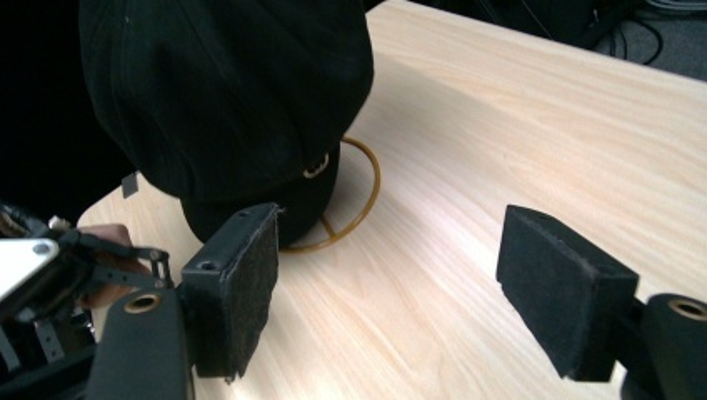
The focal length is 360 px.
- Is the spot at (577, 212) in excess of 13cm from the lens? Yes or no?
- Yes.
- i need the depth for the cap at pixel (225, 100)
- 21.3cm.
- Find the depth of the spot at (164, 147).
- 23.8cm.
- What's the spatial distance between the cap at pixel (225, 100) and the spot at (577, 212)?
- 27.7cm.
- please estimate depth for the spot at (289, 315)
- 32.3cm.
- Quick one: depth of the spot at (389, 314)?
- 29.4cm.
- Depth reading at the spot at (616, 244)?
- 26.8cm.
